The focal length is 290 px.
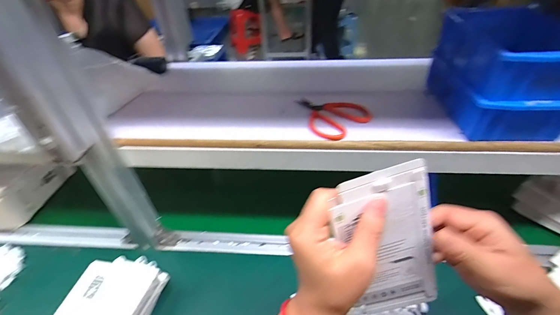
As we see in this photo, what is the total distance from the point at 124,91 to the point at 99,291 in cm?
31.4

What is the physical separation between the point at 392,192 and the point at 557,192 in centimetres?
48.0

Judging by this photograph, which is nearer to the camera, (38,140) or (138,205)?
(38,140)

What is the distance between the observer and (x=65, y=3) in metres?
0.938

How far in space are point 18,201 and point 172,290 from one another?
0.375m

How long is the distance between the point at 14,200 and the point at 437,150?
768 mm

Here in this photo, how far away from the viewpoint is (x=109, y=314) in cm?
38.7

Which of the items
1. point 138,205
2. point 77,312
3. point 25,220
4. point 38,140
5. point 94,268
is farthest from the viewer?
point 25,220

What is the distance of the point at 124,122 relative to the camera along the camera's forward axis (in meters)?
0.465

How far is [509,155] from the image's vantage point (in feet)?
1.296

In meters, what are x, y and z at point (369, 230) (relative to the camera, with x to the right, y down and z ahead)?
(0.073, 0.060, 0.235)

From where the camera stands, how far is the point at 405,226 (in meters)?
0.263

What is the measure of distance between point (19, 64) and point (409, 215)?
0.408 metres

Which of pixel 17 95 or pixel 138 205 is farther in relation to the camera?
pixel 138 205

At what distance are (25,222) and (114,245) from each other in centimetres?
22.1

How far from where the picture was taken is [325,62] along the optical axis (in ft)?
2.068

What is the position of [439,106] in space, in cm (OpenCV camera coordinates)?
(25.7, -8.2, 46.2)

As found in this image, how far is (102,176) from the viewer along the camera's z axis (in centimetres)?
43.0

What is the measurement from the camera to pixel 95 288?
1.322 feet

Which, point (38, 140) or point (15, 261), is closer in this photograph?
point (38, 140)

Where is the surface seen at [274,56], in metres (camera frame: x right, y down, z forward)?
(-0.049, -0.969, 2.758)

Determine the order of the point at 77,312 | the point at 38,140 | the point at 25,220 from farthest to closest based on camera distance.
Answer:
the point at 25,220 → the point at 77,312 → the point at 38,140

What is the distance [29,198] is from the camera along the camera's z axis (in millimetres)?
616
